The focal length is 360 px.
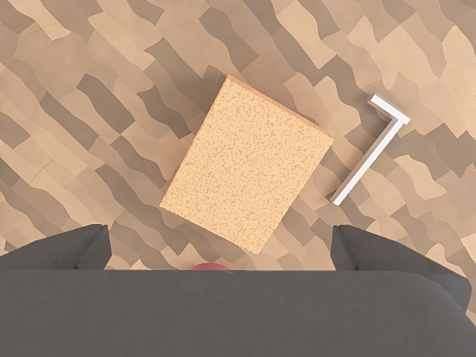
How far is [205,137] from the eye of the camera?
8.65 inches

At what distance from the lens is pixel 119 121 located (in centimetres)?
25.0

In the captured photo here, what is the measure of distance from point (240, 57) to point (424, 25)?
0.117 meters

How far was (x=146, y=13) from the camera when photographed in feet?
0.741

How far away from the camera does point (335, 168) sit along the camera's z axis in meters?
0.259

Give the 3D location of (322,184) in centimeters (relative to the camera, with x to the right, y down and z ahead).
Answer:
(6.2, 0.4, 26.3)

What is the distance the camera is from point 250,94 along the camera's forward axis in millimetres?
210

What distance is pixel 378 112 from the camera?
0.802 ft

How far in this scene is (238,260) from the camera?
286 mm

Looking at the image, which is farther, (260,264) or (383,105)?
(260,264)

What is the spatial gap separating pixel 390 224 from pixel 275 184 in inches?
4.19

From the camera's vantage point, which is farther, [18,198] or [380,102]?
[18,198]

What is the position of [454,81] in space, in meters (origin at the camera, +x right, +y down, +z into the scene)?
(0.143, -0.065, 0.237)

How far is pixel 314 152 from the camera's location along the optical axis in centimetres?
22.2

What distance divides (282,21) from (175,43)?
0.070 m

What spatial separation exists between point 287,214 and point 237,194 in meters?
0.057

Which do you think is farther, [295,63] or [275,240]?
[275,240]
